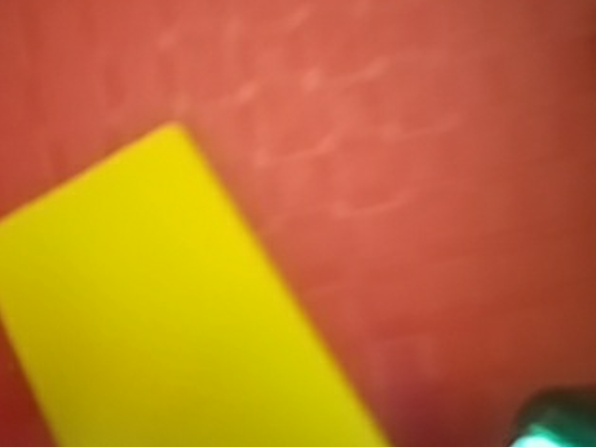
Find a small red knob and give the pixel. Small red knob not found.
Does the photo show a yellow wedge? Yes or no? Yes.
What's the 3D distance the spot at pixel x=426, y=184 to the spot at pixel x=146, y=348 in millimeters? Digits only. 43
